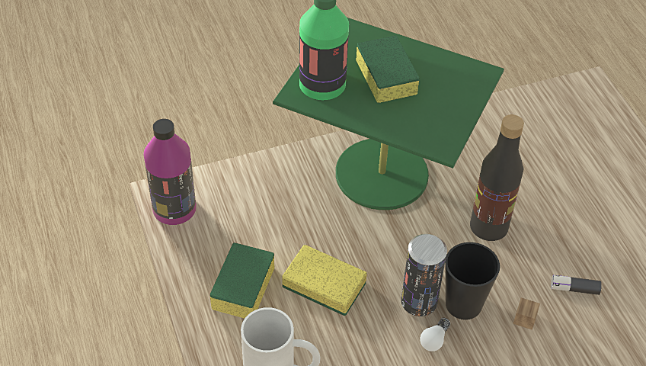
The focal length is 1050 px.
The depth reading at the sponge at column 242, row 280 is 1.50 metres.
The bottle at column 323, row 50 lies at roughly 1.44 metres from the camera.
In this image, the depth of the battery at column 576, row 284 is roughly 1.54 metres.
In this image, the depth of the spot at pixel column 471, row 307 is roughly 1.48 metres.
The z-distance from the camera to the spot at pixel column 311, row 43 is 1.44 metres.
